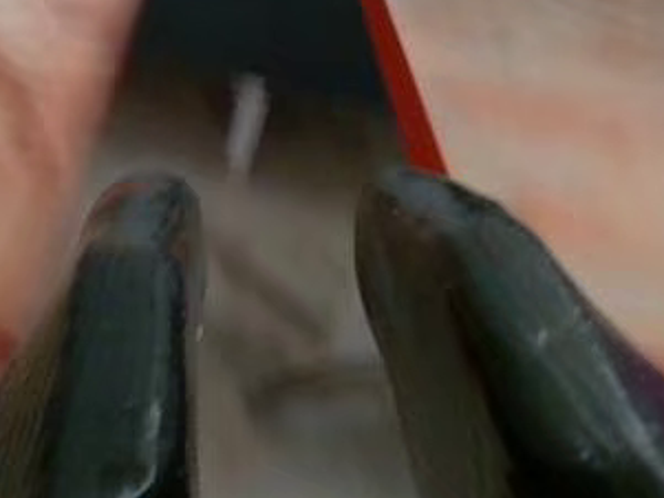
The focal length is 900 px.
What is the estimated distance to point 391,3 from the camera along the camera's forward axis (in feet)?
1.25

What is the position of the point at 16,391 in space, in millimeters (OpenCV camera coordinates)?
(-23, 11, 64)

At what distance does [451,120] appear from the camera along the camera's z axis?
296 mm

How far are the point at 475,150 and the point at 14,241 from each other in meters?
0.15

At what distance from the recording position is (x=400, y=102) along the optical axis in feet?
1.07

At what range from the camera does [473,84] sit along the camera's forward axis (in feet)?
1.06

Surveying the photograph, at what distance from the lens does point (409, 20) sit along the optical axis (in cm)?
36.6

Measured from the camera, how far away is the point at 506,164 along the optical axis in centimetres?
28.0

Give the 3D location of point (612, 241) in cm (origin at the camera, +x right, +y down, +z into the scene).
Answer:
(7.4, -0.3, 25.7)

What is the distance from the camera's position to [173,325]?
0.221 ft

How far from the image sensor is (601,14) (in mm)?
442

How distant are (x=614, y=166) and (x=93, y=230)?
0.802ft

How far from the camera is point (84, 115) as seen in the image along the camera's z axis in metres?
0.23

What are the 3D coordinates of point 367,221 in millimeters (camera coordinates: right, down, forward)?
(4, -3, 99)
